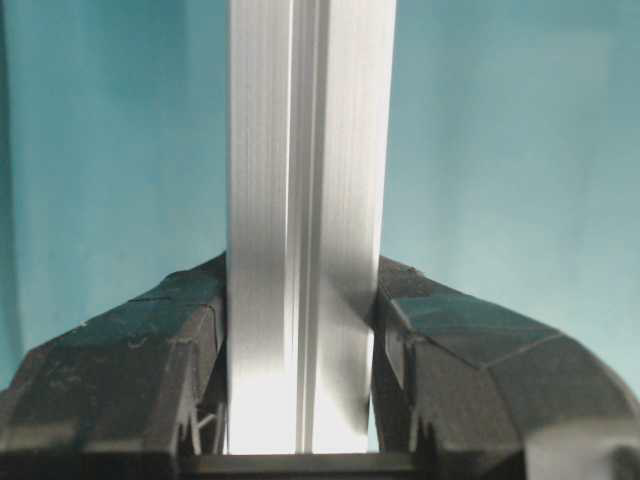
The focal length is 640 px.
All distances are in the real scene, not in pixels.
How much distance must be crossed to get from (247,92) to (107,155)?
265 mm

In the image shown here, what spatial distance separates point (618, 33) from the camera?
346 mm

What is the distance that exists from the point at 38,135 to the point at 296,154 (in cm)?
28.1

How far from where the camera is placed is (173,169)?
1.179 feet

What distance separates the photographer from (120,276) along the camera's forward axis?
1.237 ft

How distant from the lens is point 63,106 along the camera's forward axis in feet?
1.150

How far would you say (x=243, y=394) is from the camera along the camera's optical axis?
0.415ft

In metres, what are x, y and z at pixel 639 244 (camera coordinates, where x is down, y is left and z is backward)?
(0.006, -0.198, -0.379)

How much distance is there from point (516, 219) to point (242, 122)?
0.293 m

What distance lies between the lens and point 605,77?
1.155ft

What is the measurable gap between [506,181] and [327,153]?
27.5 cm

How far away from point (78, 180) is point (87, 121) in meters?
0.034

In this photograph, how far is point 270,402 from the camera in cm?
12.7

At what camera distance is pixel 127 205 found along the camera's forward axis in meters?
0.365

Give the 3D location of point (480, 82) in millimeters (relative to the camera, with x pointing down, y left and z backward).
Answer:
(-84, -95, -352)

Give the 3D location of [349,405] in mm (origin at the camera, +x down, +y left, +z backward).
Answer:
(35, -8, -128)

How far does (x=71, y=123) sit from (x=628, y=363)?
14.43 inches

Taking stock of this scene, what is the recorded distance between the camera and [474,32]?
34.5 cm
